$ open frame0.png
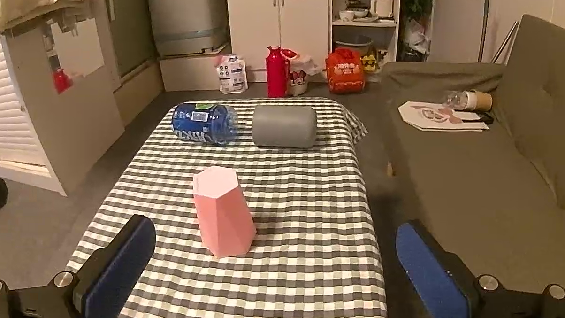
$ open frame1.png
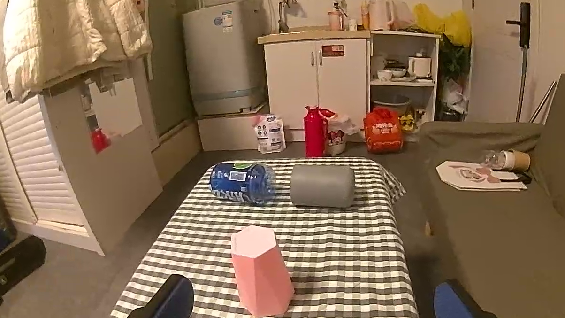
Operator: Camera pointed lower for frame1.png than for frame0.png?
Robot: No.
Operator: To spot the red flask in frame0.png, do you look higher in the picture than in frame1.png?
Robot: Yes.
